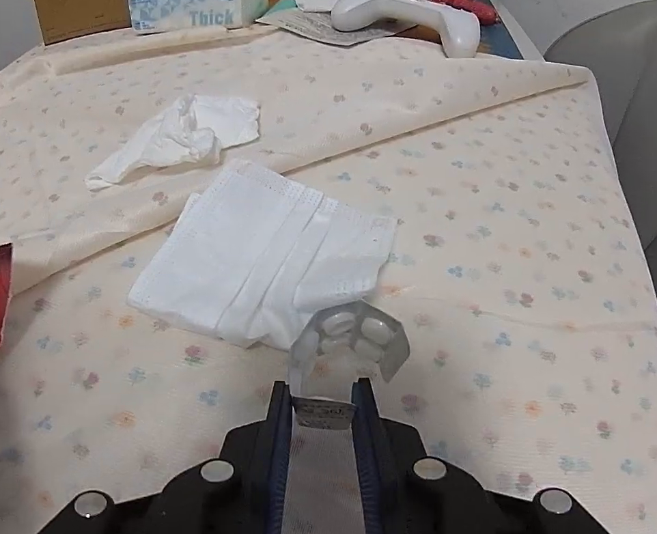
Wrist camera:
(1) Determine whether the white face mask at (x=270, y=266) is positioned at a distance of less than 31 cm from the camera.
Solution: Yes.
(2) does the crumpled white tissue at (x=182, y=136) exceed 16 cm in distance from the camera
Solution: Yes.
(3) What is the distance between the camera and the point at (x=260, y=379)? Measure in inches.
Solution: I'd say 6 in.
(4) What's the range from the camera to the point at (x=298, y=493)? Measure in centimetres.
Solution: 13 cm or so.
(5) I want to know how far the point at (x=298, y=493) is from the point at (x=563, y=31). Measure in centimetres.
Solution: Looks like 95 cm.
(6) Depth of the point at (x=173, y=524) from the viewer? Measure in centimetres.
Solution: It's about 6 cm away.
